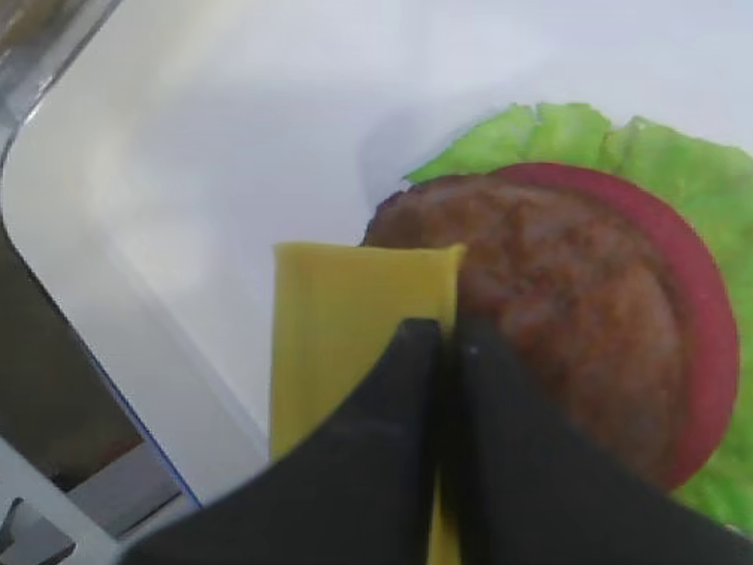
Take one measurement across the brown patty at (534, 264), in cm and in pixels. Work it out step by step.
Real size ≈ 7.2 cm
Edge pixels: (435, 180), (680, 388)
Size in pixels = √((680 - 435)² + (388 - 180)²) = 321 px
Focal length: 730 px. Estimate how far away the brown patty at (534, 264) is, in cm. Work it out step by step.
Depth = focal length · real size / size in pixels = 730 · 7.2 / 321 = 16.4 cm
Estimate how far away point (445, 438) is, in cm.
11.6
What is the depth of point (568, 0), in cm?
20.7
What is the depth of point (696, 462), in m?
0.159
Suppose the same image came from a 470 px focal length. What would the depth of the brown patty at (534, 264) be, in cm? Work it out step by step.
Depth = focal length · real size / size in pixels = 470 · 7.2 / 321 = 10.5 cm
